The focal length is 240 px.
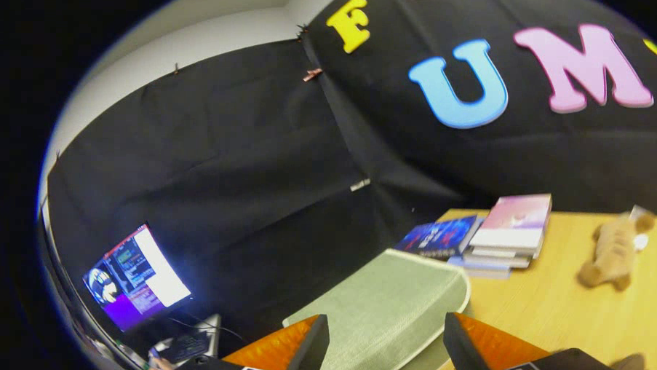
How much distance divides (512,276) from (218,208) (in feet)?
3.69

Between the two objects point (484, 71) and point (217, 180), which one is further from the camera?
point (217, 180)

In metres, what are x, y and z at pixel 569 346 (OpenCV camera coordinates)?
(0.329, 0.255, 0.120)

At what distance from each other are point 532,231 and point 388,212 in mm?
862

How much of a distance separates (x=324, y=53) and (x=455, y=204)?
4.002 ft

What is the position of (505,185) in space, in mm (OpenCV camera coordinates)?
(608, -23, 672)

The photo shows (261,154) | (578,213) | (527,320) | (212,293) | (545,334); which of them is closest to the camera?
(545,334)

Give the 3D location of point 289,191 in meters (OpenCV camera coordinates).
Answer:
(-0.188, 0.033, 1.126)

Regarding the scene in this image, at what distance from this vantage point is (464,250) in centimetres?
49.5

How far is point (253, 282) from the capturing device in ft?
3.18

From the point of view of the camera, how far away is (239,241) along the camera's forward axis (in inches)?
39.71

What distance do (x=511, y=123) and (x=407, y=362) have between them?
777 mm

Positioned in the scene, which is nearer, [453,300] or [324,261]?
[453,300]

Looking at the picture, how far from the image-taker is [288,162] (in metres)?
1.16

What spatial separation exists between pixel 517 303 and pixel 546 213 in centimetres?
25.9

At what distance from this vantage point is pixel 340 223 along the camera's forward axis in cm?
114.1

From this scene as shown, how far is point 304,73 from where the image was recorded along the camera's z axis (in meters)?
1.33

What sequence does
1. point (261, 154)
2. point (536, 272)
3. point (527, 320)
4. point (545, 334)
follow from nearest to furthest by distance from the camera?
point (545, 334)
point (527, 320)
point (536, 272)
point (261, 154)

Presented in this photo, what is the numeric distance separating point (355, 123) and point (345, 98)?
0.19m

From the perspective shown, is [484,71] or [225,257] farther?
[225,257]

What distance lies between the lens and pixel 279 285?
3.251ft

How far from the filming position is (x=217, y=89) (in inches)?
45.33

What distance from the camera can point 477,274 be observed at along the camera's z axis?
17.28 inches
